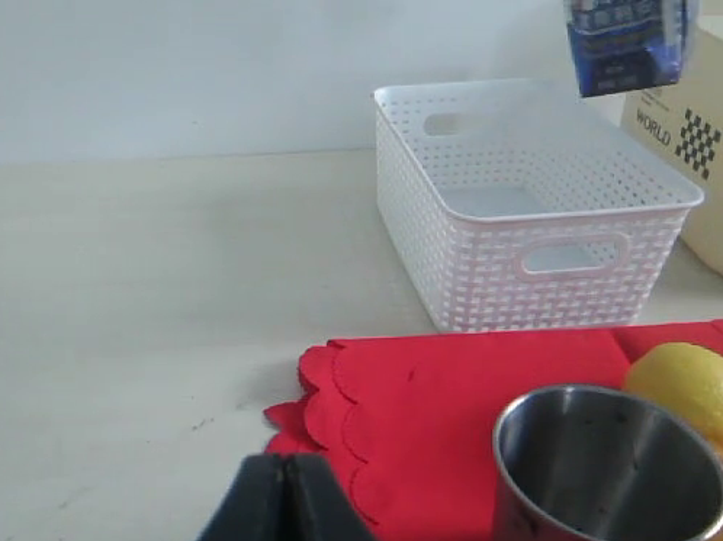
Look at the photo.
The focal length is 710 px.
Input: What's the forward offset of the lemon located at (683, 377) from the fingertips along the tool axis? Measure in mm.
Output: 197 mm more.
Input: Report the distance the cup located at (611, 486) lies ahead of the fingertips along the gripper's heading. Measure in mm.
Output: The cup located at (611, 486): 147 mm.
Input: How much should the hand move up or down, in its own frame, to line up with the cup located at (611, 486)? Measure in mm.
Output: The up/down offset of the cup located at (611, 486) from the tool axis, in the gripper frame, is 94 mm down.
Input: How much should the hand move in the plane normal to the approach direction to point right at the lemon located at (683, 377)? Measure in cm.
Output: Move 18 cm to the right and 7 cm down.
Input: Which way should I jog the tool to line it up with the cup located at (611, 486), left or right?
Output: Looks like right.
